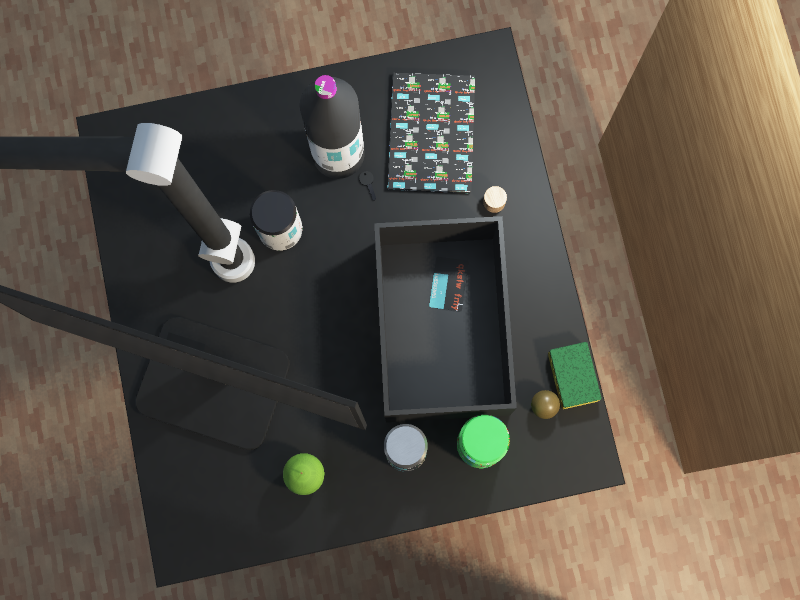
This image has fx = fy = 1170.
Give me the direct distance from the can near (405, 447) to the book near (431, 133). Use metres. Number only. 0.54
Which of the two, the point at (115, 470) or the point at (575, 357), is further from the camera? point at (115, 470)
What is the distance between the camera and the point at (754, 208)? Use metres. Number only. 1.86
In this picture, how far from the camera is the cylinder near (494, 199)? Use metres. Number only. 1.91
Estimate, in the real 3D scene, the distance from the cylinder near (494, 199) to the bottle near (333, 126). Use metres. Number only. 0.33
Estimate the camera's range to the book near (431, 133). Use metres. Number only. 1.96
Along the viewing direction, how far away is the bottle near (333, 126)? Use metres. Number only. 1.72
